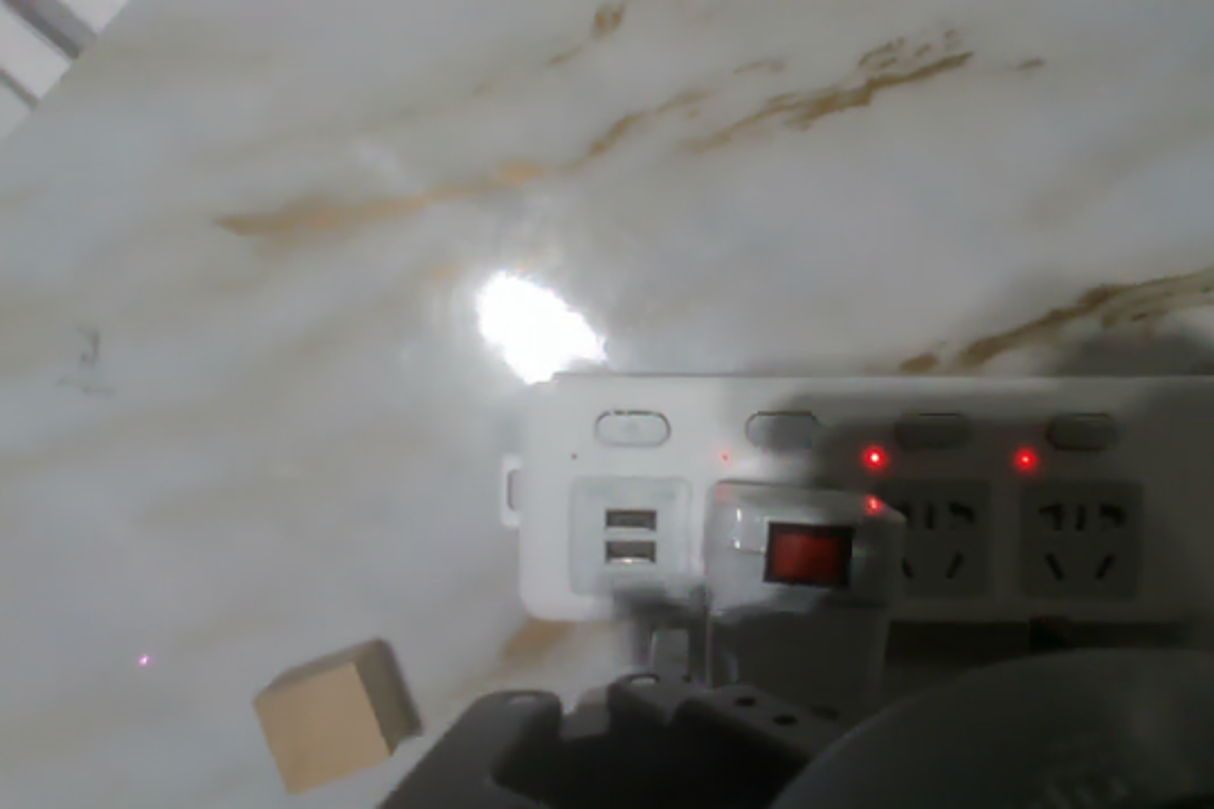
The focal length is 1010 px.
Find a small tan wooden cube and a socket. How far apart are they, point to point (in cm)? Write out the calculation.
Small tan wooden cube: pixel (336, 706), depth ≈ 28.2 cm
Socket: pixel (1080, 562), depth ≈ 28.5 cm
Offset in the image plane ≈ 21.1 cm
Depth offset = 28.5 - 28.2 = 0.3 cm
Total distance = sqrt(offset in the image plane^2 + depth offset^2) = sqrt(21.1^2 + 0.3^2) = 21.1 cm
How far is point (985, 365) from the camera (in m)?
0.31
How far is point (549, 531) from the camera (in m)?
0.28
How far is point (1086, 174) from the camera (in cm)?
31.3
